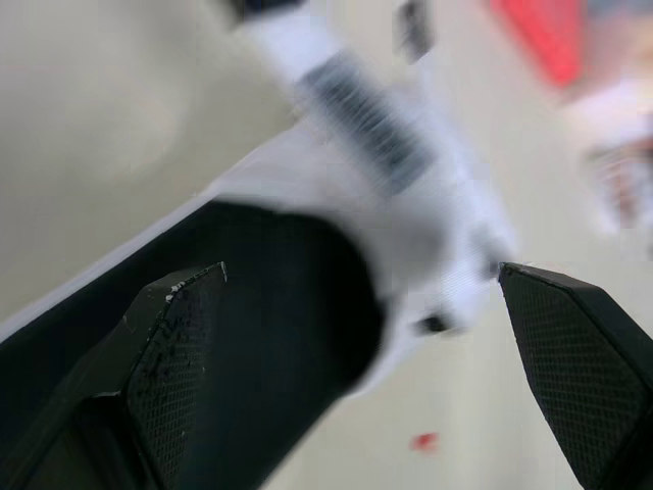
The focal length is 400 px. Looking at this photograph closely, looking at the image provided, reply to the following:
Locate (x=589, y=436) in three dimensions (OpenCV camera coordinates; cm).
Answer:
(4.4, 3.2, 6.7)

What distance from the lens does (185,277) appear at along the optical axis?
8.1 cm

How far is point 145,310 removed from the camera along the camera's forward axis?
0.069 meters

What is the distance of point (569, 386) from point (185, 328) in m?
0.072

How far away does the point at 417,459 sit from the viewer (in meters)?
0.186

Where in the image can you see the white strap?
(387, 174)

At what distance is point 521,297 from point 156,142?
0.135m

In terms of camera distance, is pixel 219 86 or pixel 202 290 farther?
pixel 219 86

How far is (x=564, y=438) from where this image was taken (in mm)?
75

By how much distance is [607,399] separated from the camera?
2.47 inches

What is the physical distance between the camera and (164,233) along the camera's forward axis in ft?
0.452

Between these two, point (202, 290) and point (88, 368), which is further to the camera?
point (202, 290)

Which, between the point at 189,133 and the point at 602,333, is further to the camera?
the point at 189,133

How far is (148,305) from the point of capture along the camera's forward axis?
0.070 m

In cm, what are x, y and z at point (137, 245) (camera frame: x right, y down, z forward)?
(-6.4, 0.0, 13.3)

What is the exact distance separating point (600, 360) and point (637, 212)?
1.586 feet

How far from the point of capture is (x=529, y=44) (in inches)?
14.26

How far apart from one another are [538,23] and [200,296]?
409 millimetres
